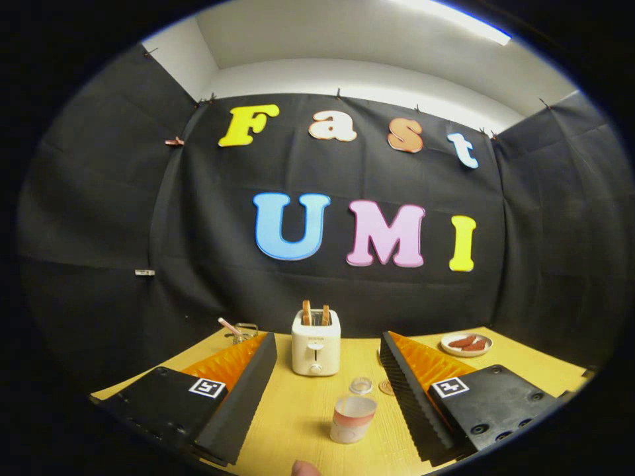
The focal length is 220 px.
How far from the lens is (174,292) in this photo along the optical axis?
77.7 centimetres

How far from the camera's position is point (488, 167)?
1.003m

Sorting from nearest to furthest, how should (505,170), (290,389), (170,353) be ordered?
(290,389)
(170,353)
(505,170)

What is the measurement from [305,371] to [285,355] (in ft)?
0.444

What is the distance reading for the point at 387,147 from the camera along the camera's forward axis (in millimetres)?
941

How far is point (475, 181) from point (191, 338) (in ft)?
5.718

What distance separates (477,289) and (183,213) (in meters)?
1.508

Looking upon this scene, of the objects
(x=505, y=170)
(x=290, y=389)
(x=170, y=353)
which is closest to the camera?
(x=290, y=389)

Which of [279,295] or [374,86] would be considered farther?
[374,86]

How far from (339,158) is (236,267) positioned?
0.685 meters

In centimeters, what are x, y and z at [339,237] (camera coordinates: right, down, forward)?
(8.8, -0.5, 86.1)

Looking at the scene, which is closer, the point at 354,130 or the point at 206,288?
the point at 206,288

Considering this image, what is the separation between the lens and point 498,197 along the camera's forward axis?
0.976 meters

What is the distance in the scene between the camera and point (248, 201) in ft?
2.802

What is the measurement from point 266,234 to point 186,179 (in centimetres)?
51.1

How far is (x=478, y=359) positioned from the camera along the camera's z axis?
0.426 meters

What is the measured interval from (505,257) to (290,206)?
124.4 cm

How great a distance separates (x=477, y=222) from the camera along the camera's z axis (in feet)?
3.063

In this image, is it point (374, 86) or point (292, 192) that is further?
point (374, 86)

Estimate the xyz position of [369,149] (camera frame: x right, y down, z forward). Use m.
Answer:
(0.237, -0.483, 0.929)

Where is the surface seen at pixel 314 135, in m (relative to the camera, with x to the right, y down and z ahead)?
(-0.023, -0.550, 0.915)

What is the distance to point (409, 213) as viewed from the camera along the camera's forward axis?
0.897 metres

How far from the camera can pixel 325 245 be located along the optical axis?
2.793ft
